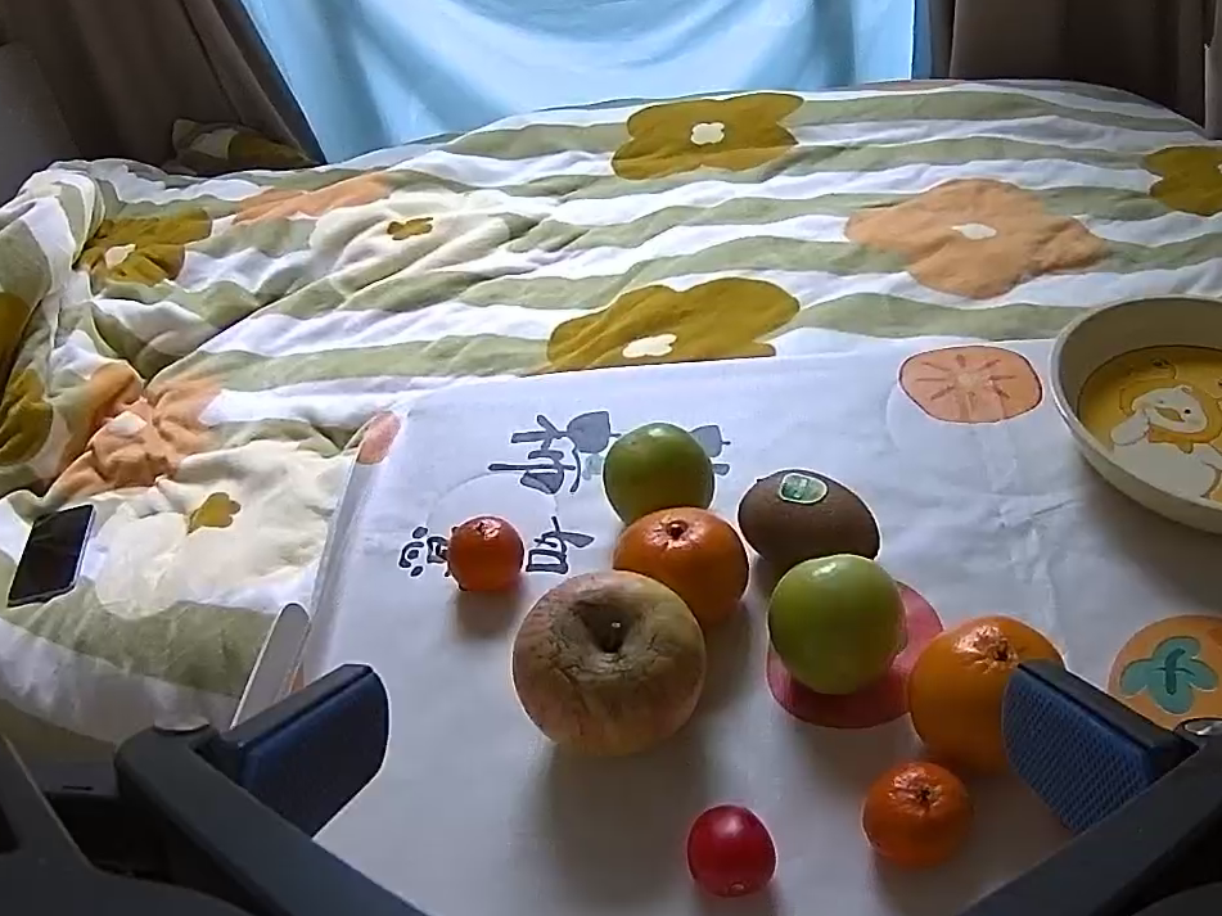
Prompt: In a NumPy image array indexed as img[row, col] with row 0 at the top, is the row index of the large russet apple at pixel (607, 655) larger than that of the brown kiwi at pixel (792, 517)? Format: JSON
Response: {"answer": "yes"}

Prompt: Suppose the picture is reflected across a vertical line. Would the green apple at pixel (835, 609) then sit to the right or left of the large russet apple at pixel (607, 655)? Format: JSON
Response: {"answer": "left"}

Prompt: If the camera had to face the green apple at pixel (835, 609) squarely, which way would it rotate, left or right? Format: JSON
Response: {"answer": "right"}

